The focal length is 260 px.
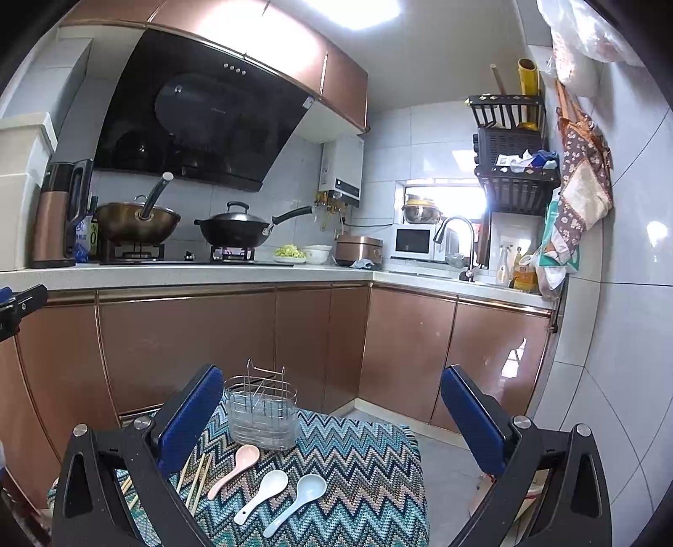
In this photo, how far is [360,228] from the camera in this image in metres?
1.975

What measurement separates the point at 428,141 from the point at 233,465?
6.855ft

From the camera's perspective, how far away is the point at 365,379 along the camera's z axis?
1361mm

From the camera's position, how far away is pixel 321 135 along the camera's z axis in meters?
1.460

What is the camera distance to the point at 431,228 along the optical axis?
1.598 metres

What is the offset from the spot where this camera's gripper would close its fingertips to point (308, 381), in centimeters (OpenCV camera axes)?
(-10.1, 33.5, 91.5)

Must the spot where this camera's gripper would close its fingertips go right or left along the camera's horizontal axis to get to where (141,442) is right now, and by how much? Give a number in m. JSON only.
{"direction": "left", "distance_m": 0.062}

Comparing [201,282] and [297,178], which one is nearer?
[201,282]

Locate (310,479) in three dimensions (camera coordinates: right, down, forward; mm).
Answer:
(-38, 320, 360)

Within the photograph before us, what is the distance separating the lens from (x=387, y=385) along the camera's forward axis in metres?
1.274

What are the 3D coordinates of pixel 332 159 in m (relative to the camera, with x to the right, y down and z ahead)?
(-0.001, -0.911, 1.606)

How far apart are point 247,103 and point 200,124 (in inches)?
8.75

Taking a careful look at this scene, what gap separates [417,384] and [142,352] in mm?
1147

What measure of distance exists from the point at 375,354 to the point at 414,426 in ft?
1.471

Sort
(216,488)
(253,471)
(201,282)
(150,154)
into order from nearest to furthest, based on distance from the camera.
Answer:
(216,488) < (253,471) < (201,282) < (150,154)

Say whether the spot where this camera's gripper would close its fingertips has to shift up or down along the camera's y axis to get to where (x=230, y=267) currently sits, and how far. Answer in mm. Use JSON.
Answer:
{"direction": "up", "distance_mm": 108}

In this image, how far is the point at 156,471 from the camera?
0.046m

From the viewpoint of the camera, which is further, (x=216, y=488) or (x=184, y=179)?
(x=184, y=179)

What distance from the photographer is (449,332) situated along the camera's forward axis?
1066mm

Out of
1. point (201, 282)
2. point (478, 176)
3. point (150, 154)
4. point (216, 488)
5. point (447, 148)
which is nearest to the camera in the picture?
point (216, 488)

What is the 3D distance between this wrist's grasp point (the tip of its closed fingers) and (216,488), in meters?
0.387

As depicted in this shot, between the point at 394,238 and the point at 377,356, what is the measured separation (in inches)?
35.43

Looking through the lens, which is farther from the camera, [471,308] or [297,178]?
[297,178]

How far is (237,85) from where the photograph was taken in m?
0.729

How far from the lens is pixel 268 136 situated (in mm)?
1033

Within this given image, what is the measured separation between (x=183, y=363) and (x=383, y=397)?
1.032m

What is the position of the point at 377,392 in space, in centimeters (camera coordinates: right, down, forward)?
(24.1, 53.8, 131.2)
